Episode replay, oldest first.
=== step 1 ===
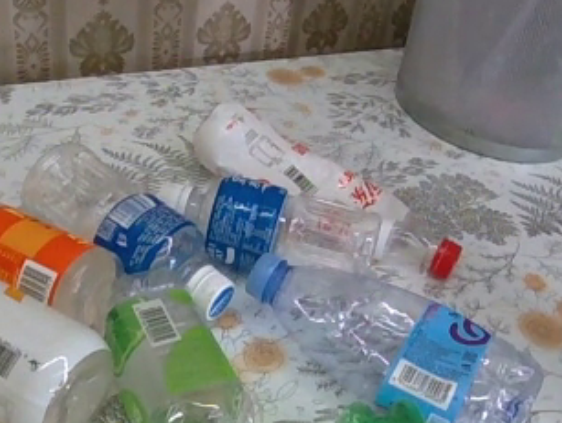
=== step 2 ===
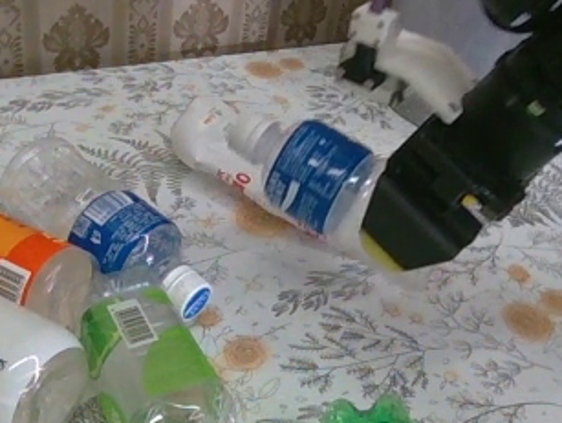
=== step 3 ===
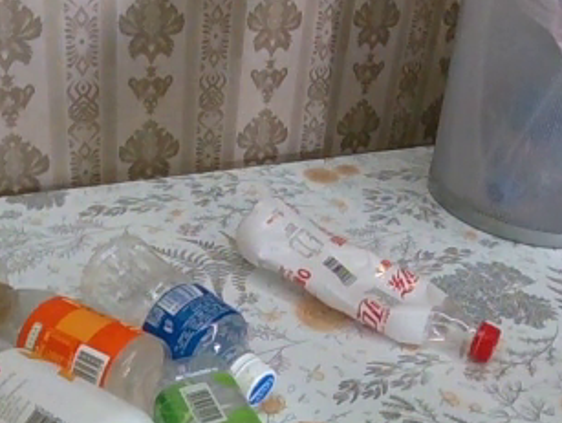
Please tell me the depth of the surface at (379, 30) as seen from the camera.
865 mm
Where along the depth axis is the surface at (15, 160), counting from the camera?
707 mm
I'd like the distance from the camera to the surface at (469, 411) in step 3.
510 mm
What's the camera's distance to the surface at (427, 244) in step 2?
383 mm
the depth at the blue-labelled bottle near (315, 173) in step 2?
449 mm
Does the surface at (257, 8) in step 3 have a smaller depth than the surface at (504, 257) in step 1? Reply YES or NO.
NO
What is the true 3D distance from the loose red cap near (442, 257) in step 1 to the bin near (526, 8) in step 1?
254 mm
